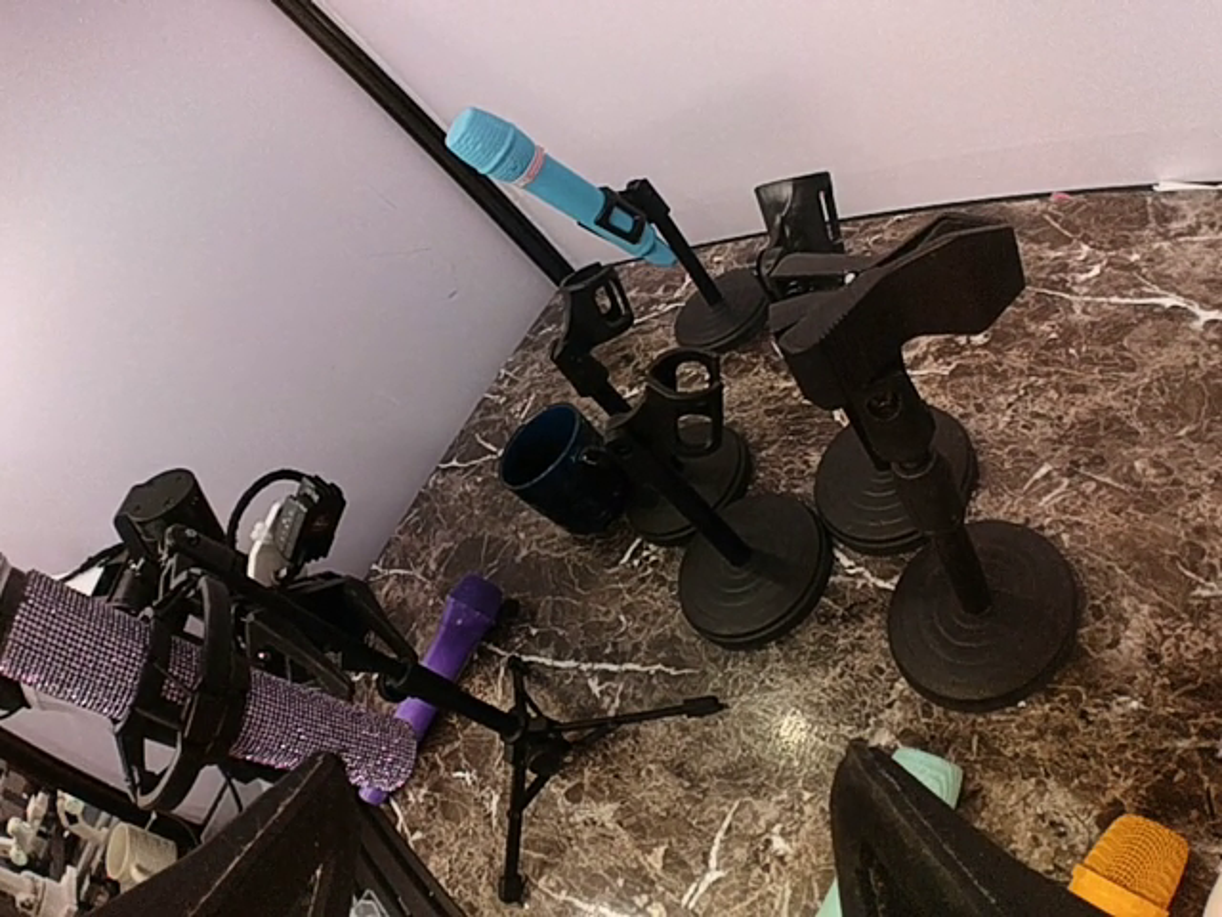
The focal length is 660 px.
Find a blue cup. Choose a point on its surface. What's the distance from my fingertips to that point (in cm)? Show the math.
Where the fingertips would meet: at (595, 792), depth ≈ 9.4 cm
Blue cup: at (558, 469), depth ≈ 51.0 cm
Forward = object depth − fingertip depth = 51.0 − 9.4 = 41.6 cm
Right of the fingertips ≈ -2.8 cm
Down from the fingertips ≈ -4.5 cm
Distance = √(forward² + right² + down²) = √(41.6² + (-2.8)² + (-4.5)²) = 41.9 cm
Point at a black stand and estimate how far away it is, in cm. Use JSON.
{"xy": [757, 564], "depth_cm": 40.8}
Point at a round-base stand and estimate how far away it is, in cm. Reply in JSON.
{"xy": [986, 660], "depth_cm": 27.8}
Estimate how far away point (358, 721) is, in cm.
26.1
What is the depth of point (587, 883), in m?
0.36
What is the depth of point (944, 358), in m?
0.43
